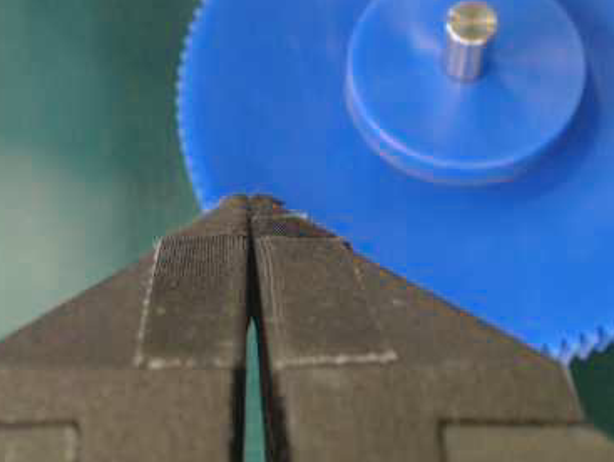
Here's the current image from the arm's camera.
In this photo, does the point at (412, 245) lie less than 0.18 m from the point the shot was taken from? no
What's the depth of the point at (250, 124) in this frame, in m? 0.276 m
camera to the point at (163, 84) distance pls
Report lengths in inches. 13.0 in
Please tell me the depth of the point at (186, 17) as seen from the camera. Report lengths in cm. 34.0 cm
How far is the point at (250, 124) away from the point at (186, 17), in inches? 3.1 in
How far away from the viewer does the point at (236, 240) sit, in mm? 132 mm
